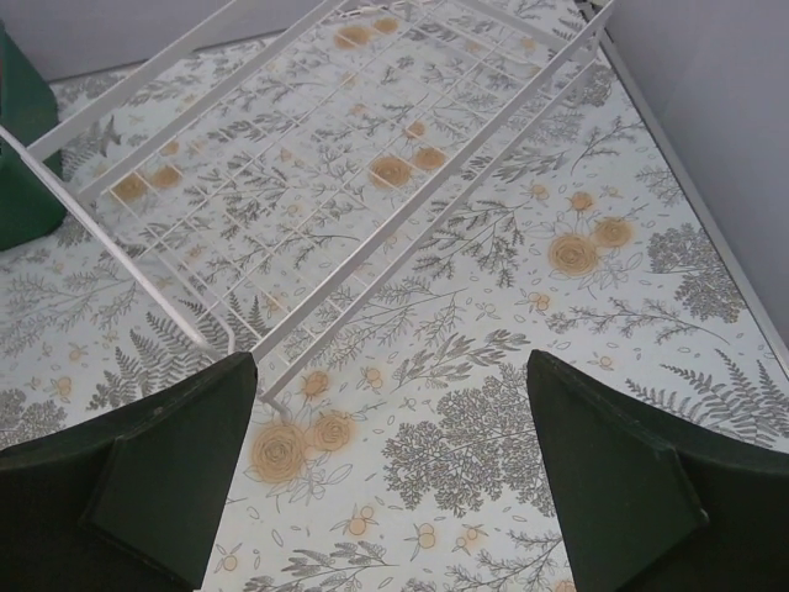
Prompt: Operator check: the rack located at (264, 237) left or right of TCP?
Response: Left.

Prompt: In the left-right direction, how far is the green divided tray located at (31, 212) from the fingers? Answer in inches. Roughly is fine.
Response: Left by 13 in.

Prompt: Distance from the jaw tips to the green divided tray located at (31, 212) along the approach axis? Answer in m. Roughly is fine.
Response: 0.26 m.

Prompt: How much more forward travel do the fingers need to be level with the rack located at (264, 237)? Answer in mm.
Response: 242 mm.

